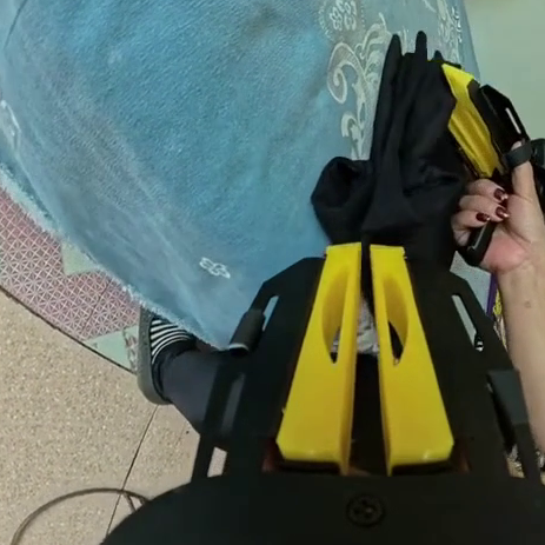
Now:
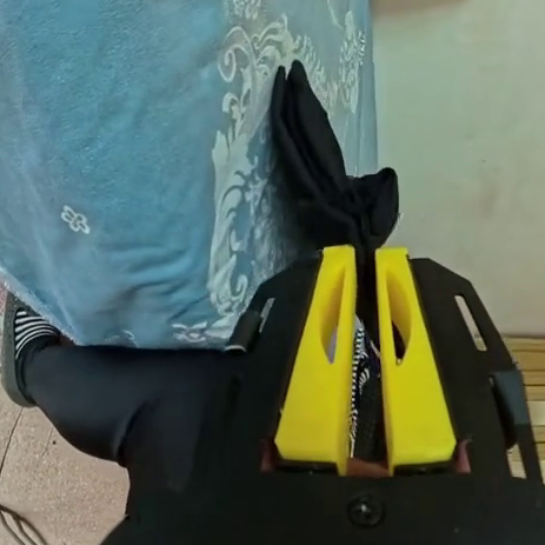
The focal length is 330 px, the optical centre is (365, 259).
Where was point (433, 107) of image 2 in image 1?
[541, 75]
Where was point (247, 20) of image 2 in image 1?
[348, 32]
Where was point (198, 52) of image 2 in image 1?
[309, 83]
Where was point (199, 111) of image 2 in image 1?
[321, 143]
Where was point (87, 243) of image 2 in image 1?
[228, 284]
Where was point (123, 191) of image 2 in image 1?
[260, 240]
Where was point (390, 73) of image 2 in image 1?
[490, 44]
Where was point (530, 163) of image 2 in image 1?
out of view
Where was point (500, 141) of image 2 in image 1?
out of view
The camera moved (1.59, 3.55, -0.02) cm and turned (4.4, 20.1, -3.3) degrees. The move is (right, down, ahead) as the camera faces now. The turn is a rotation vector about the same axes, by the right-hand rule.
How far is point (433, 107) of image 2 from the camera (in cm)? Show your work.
Match in image 1: (541, 75)
Lens distortion: too large to triangulate
Depth by eye ~ 108.6 cm
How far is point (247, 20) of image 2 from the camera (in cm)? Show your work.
Match in image 1: (348, 32)
Lens distortion: too large to triangulate
Depth by eye ~ 23.0 cm
